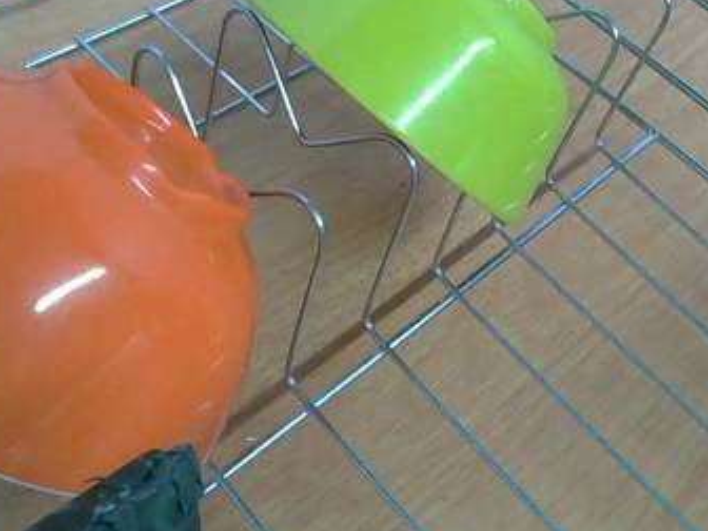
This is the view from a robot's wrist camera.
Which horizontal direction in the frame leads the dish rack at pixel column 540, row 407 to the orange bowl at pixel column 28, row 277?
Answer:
Left.
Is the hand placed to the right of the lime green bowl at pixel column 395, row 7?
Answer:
Yep.
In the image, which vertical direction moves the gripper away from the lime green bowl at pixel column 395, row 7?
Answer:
Down.
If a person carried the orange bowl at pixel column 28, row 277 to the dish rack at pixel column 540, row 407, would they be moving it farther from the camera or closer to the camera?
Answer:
Farther.
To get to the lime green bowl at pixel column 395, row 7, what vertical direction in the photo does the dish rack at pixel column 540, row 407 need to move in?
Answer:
Up.
